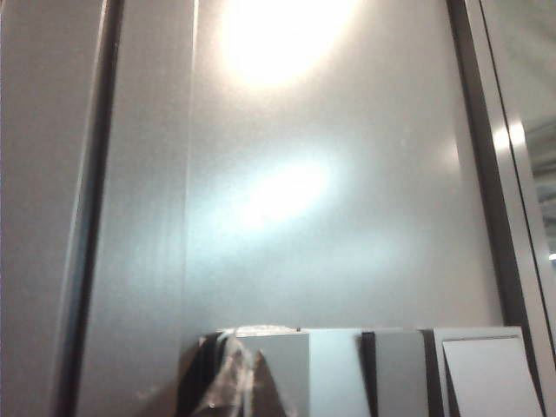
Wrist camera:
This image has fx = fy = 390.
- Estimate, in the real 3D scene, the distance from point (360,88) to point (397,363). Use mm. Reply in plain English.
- Just about 140 mm.
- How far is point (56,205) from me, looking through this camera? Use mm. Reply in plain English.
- That's 92 mm.
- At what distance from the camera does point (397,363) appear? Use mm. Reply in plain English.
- Around 151 mm.
